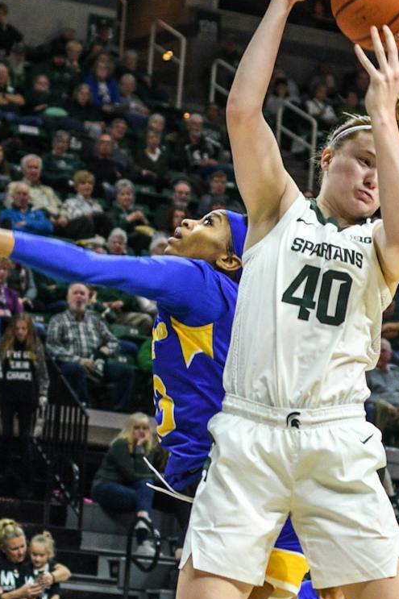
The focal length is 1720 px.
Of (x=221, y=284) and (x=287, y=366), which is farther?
(x=221, y=284)

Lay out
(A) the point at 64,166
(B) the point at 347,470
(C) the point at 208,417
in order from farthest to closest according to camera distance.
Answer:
1. (A) the point at 64,166
2. (C) the point at 208,417
3. (B) the point at 347,470

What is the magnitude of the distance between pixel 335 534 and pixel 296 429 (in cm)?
31

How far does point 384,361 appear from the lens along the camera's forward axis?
51.8 feet

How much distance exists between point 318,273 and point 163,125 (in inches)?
594

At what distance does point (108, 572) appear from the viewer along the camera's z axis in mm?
13586

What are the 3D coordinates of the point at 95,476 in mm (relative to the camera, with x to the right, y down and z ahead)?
(-841, 1427, 13923)

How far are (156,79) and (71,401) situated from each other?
10.9 meters

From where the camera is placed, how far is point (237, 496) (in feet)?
15.5

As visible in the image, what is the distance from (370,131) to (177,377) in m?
1.16

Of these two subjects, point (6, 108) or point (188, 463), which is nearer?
point (188, 463)

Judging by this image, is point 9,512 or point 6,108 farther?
point 6,108

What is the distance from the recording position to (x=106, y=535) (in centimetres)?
1386

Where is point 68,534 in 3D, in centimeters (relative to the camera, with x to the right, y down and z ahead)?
(-105, 187, 1373)

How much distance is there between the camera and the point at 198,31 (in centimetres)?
2419

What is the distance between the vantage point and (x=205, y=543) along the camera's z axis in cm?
470

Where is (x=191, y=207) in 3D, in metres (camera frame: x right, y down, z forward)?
(-0.09, -0.98, 18.47)

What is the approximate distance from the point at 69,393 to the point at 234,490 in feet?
30.3

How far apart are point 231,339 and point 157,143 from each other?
14.6 meters

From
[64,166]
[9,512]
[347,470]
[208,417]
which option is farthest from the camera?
[64,166]

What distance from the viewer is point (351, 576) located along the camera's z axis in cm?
472

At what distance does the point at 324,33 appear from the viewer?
25.7 m

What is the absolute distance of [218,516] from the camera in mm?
4721
